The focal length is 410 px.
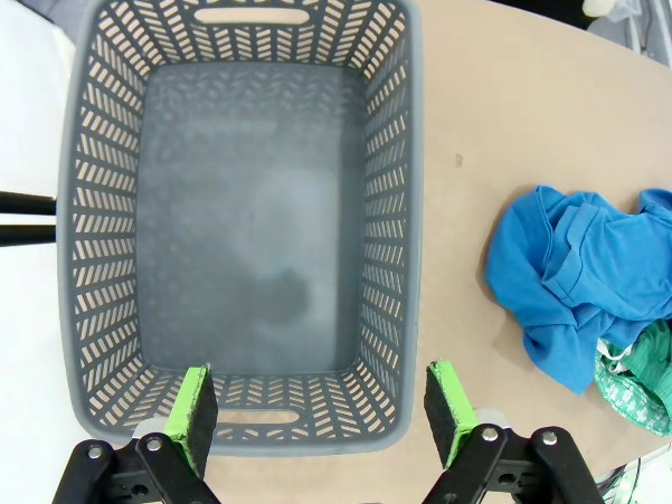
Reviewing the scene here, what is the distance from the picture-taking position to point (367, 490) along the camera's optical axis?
1.236 feet

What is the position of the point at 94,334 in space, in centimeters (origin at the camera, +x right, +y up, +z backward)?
(-16.9, -5.7, -24.4)

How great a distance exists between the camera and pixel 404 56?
241 millimetres

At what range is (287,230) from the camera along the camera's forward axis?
34.7 centimetres

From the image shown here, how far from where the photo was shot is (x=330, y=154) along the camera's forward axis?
0.348 metres

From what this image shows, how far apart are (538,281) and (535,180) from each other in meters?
0.114

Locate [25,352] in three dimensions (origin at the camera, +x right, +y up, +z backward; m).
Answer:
(-0.512, -0.162, -0.512)

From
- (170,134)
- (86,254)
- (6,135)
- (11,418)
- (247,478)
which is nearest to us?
(86,254)

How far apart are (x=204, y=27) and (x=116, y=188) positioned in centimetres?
14.1

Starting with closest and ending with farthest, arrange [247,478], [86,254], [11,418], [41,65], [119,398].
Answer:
[86,254] < [119,398] < [247,478] < [11,418] < [41,65]

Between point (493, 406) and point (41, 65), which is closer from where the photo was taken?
point (493, 406)

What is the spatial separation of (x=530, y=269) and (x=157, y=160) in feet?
1.138

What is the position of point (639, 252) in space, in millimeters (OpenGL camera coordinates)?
(310, 1, -334)

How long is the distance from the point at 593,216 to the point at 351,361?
27.6cm

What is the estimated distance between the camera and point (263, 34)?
11.18 inches

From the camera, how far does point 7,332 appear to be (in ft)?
1.554

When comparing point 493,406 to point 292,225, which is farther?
point 493,406

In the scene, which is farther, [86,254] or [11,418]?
[11,418]

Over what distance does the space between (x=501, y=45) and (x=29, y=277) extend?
0.772m

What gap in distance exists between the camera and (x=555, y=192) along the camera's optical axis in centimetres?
36.4

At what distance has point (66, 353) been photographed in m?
0.213

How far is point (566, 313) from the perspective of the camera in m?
0.318

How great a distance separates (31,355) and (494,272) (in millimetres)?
696
